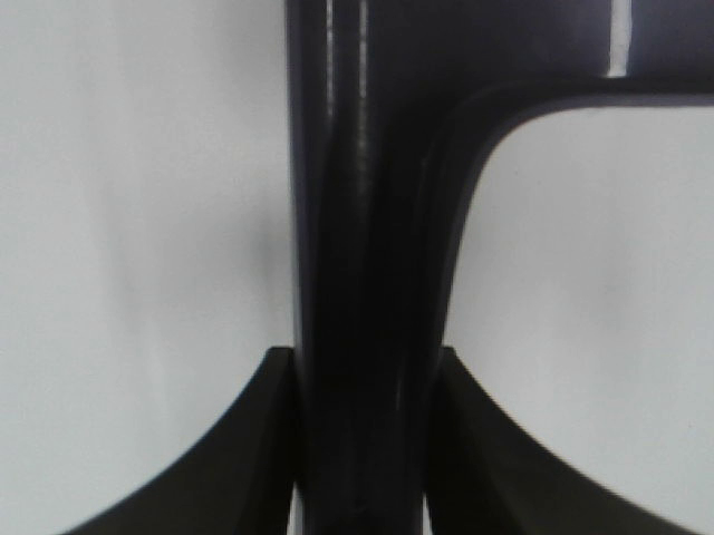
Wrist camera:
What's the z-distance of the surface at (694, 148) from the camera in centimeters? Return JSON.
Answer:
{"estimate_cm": 20.1}
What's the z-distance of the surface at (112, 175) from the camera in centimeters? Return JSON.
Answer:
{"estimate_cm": 18.8}
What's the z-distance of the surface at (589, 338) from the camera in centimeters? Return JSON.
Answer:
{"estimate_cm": 21.7}
